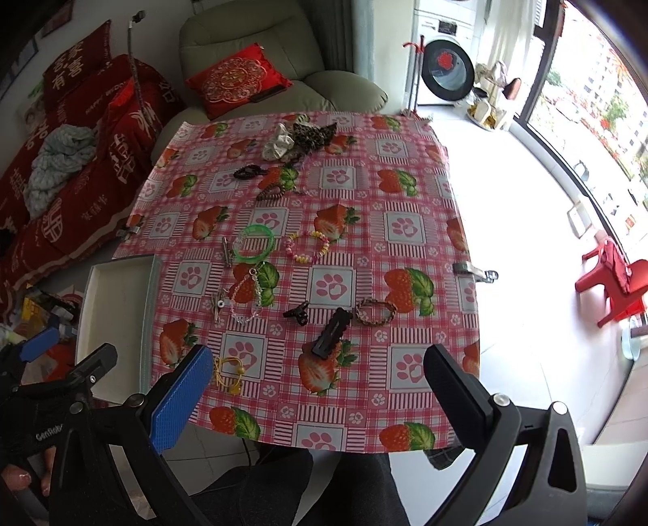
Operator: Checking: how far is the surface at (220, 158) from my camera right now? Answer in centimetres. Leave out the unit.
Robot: 56
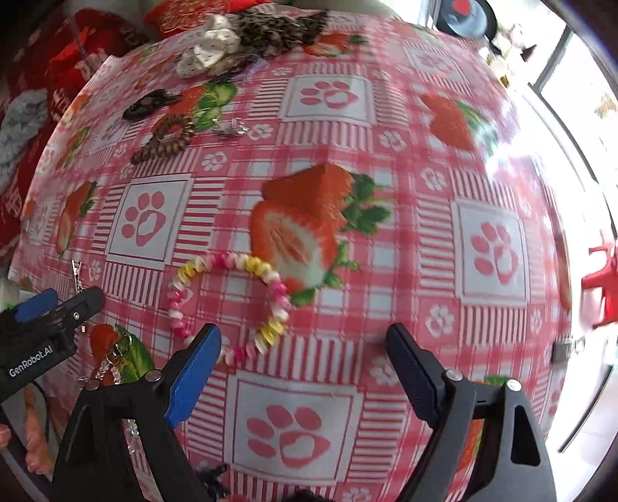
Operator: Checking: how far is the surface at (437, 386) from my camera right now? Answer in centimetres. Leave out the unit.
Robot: 6
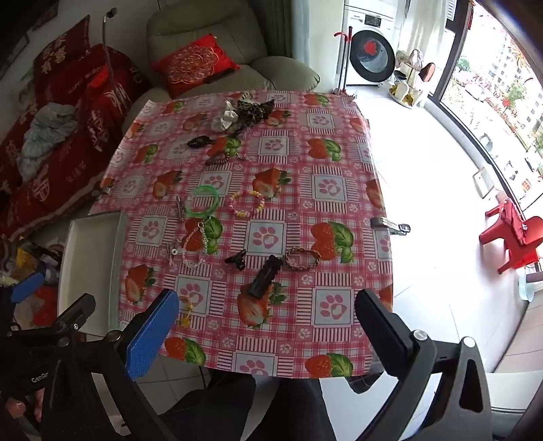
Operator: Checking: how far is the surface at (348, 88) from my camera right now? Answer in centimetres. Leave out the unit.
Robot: 158
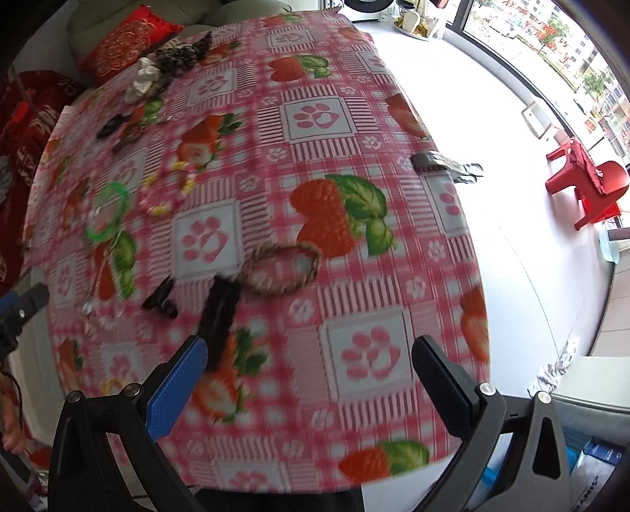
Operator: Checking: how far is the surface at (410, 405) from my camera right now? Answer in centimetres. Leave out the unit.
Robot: 17
